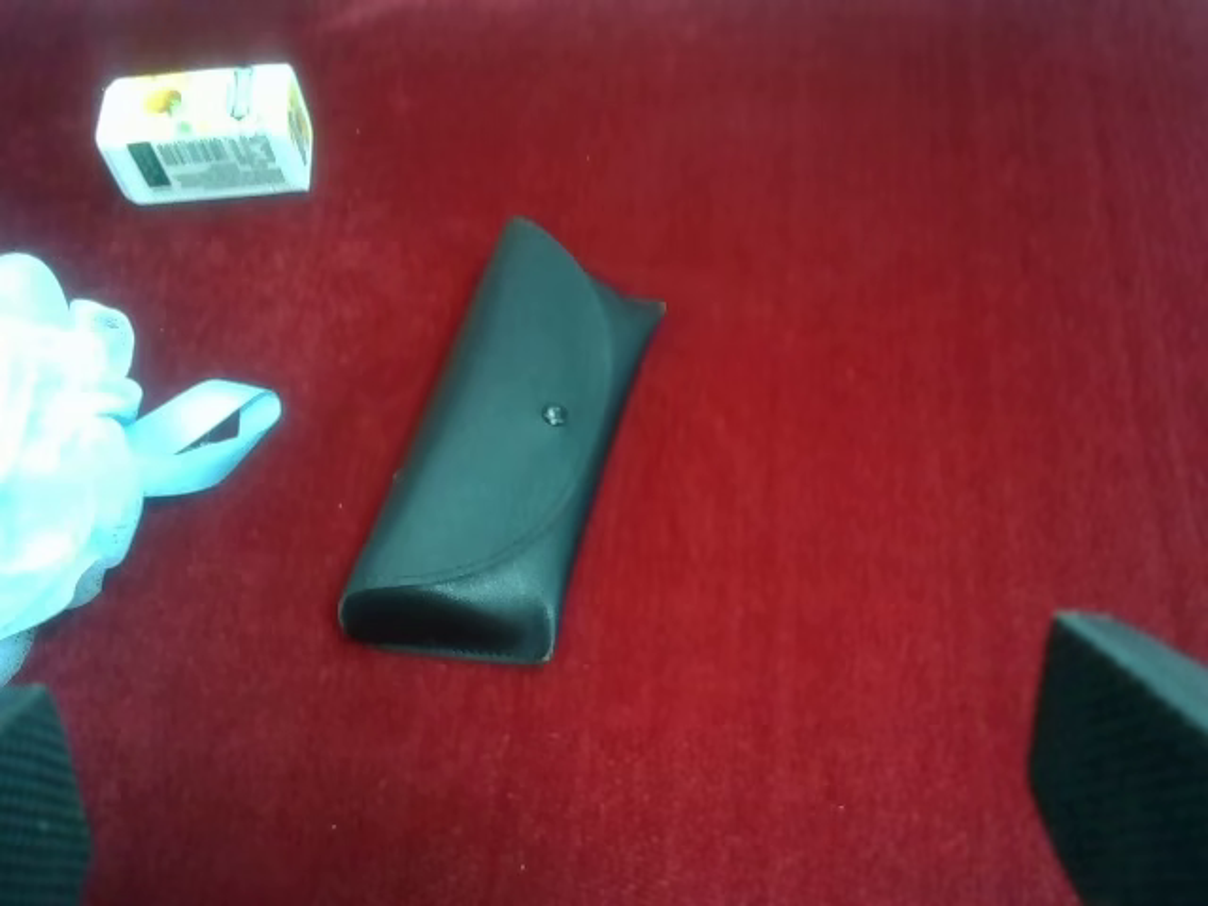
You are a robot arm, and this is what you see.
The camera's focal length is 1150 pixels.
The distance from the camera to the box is 46.5 centimetres.
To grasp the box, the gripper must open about 5.2 centimetres.
